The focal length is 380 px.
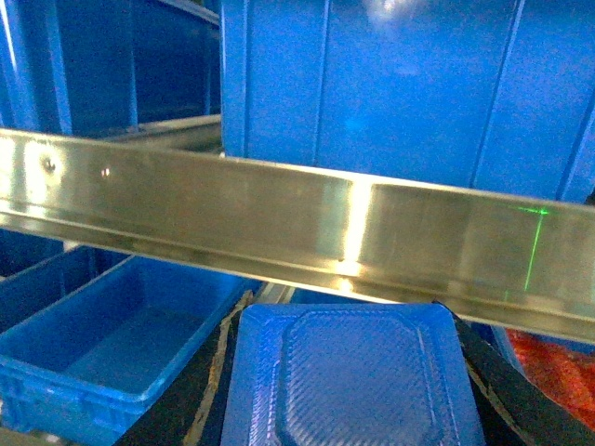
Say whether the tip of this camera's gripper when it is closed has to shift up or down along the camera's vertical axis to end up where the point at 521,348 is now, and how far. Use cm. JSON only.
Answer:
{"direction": "down", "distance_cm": 23.6}

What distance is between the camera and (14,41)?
323 mm

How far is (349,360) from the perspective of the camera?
6.8cm

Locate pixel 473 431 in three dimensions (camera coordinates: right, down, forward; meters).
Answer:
(0.030, 0.036, 0.067)

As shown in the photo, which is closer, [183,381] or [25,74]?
[183,381]

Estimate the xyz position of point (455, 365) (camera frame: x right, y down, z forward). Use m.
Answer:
(0.028, 0.025, 0.071)

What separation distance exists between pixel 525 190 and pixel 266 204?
0.205 meters

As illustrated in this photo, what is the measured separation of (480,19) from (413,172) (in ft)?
0.376

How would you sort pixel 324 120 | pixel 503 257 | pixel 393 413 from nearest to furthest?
pixel 393 413
pixel 503 257
pixel 324 120

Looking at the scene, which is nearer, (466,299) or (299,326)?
(299,326)

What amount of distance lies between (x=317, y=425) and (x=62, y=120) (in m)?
0.393

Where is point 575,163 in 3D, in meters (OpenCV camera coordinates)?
(0.202, -0.052, 0.280)

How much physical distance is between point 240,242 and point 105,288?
70.2cm

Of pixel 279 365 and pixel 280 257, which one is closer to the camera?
pixel 279 365

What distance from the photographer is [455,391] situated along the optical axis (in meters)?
0.070

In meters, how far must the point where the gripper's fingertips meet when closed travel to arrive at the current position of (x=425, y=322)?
0.029

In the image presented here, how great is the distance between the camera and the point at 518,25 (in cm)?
25.6

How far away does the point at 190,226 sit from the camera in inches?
12.32

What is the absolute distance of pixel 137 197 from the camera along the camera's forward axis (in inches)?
12.41

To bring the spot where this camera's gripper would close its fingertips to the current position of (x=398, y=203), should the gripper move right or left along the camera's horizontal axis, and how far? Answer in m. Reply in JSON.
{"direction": "right", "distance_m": 0.057}

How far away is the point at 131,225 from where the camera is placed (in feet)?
1.077

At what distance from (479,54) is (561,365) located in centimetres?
79.7

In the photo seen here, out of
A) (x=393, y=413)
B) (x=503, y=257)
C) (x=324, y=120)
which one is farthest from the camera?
(x=324, y=120)

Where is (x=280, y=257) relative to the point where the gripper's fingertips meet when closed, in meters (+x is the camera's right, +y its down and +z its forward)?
(-0.029, -0.002, 0.204)

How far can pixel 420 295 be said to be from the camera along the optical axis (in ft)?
0.948

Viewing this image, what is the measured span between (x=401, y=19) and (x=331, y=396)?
28.5 centimetres

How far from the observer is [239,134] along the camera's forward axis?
33.2cm
